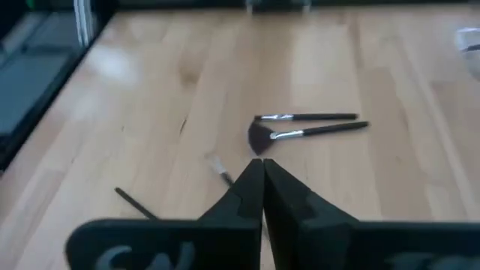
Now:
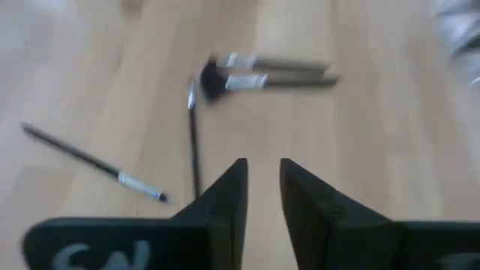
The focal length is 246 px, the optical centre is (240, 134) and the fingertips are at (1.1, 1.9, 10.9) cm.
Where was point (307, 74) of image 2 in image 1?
[341, 122]
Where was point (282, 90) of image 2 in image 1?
[320, 137]
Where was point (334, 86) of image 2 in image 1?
[366, 130]
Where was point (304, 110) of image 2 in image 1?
[341, 154]
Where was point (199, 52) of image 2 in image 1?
[245, 113]
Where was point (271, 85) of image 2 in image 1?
[310, 134]
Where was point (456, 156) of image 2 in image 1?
out of view
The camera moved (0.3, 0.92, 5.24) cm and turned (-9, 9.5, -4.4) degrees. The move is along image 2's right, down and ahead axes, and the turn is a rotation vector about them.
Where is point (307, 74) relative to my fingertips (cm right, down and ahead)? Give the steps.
Same point in image 1: (341, 122)
Lens distortion: small
Without the rotation = (341, 122) rotated by (9, -9.5, 4.4) degrees = (299, 90)
Parallax in y = 90 - 74 = 16 px
Pixels from centre = 90 - 134 = -44 px
Depth = (focal length · move down - pixels from centre · move ahead) / parallax = (246 · 0.92 - (-44) · 5.24) / 16 = (226.32 - (-230.56)) / 16 = 456.88 / 16 = 28.6 cm
Right of the camera = (x - centre x) · depth / focal length = (307 - 240) · 28.6 / 246 = 7.8 cm
Down from the camera = (y - centre y) · depth / focal length = (74 - 134) · 28.6 / 246 = -7.0 cm
From the fingertips = (right, down, depth) - fingertips = (7.8, -7.0, 28.6) - (1.1, 1.9, 10.9) = (6.7, -8.9, 17.7) cm
Is that point where the fingertips would close? no
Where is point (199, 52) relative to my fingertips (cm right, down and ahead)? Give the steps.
Same point in image 1: (245, 113)
Lens distortion: small
Without the rotation = (245, 113) rotated by (9, -9.5, 4.4) degrees = (207, 72)
Parallax in y = 72 - 52 = 20 px
Pixels from centre = 72 - 134 = -62 px
Depth = (focal length · move down - pixels from centre · move ahead) / parallax = (246 · 0.92 - (-62) · 5.24) / 20 = (226.32 - (-324.88)) / 20 = 551.2 / 20 = 27.6 cm
Right of the camera = (x - centre x) · depth / focal length = (199 - 240) · 27.6 / 246 = -4.6 cm
Down from the camera = (y - centre y) · depth / focal length = (52 - 134) · 27.6 / 246 = -9.2 cm
From the fingertips = (right, down, depth) - fingertips = (-4.6, -9.2, 27.6) - (1.1, 1.9, 10.9) = (-5.7, -11.1, 16.7) cm
Is that point where the fingertips would close? no
